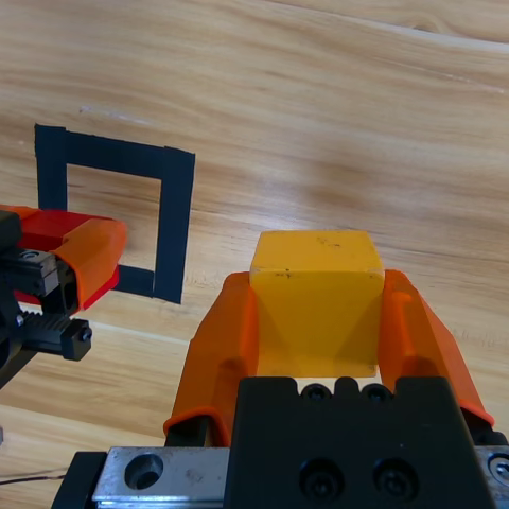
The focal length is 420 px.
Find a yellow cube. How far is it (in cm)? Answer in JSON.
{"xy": [316, 281], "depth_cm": 13.2}
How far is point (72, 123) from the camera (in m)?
0.253
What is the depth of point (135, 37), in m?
0.234
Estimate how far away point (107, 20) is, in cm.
23.3
